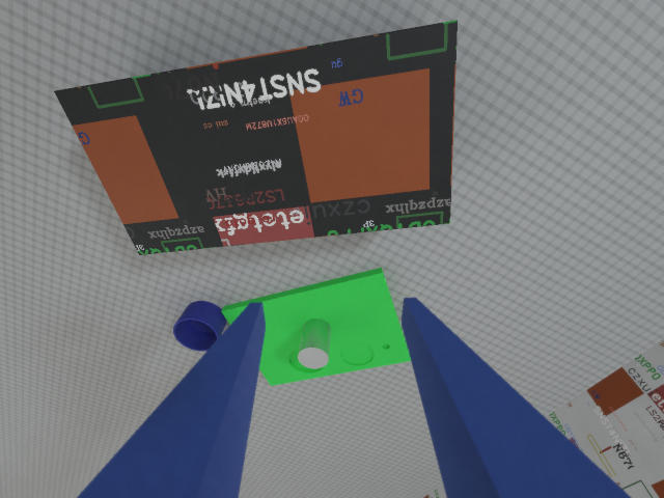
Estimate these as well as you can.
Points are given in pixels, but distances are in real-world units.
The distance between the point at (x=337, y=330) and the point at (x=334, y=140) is 23.4 centimetres.
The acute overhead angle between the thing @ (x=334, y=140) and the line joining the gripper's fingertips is 8 degrees.
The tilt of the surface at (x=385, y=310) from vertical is 90 degrees.
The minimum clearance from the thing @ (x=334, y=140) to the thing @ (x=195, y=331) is 10.9 centimetres.
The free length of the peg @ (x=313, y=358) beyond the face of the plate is 4.2 centimetres.
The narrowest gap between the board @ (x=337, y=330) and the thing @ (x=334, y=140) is 8.4 centimetres.
